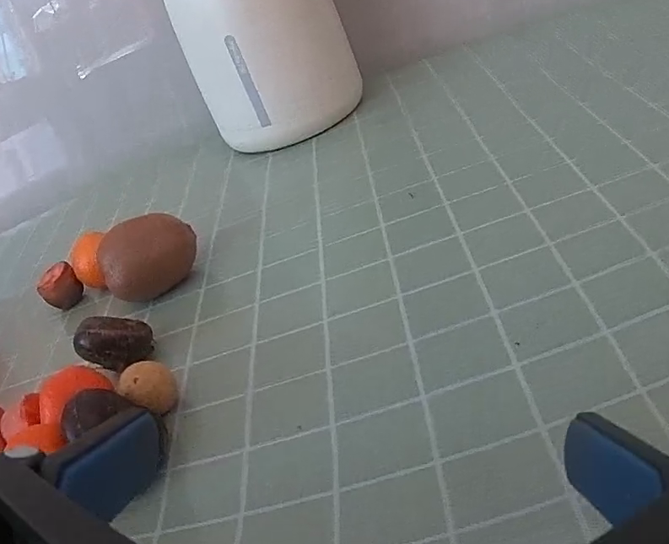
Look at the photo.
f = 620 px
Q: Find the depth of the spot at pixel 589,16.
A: 0.517 m.
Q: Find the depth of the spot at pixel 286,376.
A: 0.274 m.
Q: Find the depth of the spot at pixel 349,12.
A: 0.553 m.
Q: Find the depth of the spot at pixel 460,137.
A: 0.402 m.
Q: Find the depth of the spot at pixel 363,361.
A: 0.264 m.
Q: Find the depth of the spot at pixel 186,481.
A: 0.242 m.
